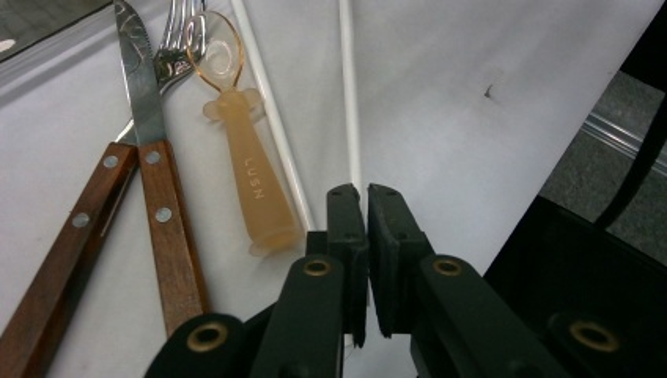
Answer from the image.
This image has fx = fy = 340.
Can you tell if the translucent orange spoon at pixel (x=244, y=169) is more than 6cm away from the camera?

Yes.

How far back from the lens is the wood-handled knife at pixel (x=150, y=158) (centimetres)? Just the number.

14.2

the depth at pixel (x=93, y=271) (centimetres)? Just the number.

13.2

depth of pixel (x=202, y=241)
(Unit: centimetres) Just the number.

13.9

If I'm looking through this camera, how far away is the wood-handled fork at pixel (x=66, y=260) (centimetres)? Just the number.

12.4

